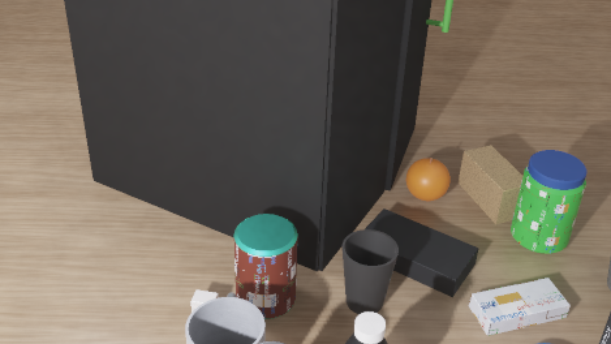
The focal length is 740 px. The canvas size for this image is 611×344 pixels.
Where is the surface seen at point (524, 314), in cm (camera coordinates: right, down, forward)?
(26.4, 17.2, 89.0)

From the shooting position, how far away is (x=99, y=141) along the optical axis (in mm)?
1062

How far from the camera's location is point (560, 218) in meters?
0.97

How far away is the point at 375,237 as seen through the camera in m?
0.91

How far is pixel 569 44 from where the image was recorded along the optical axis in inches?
61.03

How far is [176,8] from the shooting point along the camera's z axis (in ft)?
2.83

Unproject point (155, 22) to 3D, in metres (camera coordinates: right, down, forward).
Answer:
(-0.180, -0.179, 0.889)

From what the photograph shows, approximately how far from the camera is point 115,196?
1090 millimetres

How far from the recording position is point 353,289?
891 millimetres

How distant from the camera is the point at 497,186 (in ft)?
3.40

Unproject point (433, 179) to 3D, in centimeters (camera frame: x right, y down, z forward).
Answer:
(18.4, 1.0, 106.3)

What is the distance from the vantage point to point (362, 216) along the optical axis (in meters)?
1.06

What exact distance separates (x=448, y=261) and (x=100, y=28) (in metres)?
0.53

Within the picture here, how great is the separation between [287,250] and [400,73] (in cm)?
30.7
